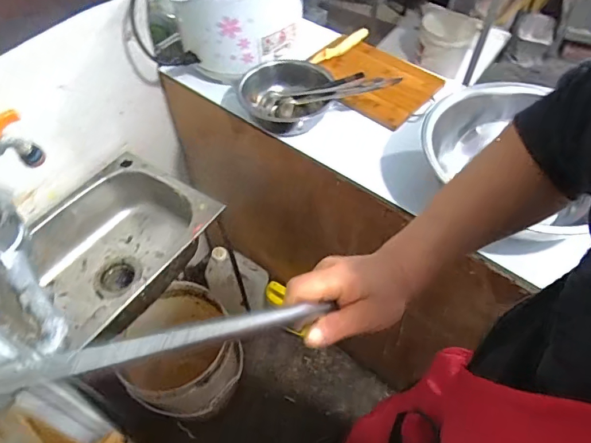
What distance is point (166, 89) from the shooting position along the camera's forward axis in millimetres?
1118

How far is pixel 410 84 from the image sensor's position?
1007 mm

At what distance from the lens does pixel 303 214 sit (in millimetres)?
1143

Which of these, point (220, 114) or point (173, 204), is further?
point (173, 204)

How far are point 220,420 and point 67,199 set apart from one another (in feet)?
2.52

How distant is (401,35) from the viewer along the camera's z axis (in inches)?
92.16

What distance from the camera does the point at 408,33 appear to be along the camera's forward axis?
7.701 feet

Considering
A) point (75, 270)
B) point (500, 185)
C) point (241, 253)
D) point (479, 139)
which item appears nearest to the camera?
point (500, 185)

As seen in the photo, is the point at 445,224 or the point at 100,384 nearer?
the point at 445,224

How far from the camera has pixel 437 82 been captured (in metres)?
1.00

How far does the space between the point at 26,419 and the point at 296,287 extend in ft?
1.79

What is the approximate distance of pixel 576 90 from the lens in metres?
0.35

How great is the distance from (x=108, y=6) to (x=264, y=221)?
0.63 metres

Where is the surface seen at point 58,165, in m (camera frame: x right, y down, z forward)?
(-0.535, -0.126, 1.009)

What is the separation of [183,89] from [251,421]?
0.97 m

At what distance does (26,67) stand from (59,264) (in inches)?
17.45

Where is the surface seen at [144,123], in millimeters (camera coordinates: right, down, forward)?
(-380, -246, 1124)

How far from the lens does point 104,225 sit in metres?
1.10

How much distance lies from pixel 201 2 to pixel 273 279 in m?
0.82

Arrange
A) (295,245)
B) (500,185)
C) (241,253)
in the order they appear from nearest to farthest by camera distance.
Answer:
1. (500,185)
2. (295,245)
3. (241,253)

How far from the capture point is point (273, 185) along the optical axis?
109.5 centimetres

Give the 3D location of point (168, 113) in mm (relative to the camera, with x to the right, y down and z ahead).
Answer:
(-329, -280, 1157)

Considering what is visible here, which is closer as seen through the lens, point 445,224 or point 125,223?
point 445,224
